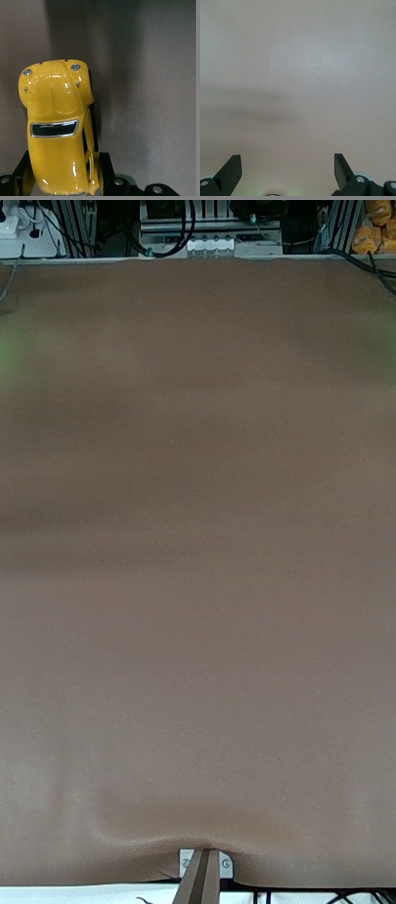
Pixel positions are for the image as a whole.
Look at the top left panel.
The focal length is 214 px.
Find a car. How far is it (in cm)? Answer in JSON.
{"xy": [58, 132], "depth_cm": 12.3}
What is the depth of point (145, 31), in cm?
14.6
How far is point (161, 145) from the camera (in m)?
0.169
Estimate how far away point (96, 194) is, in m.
0.191
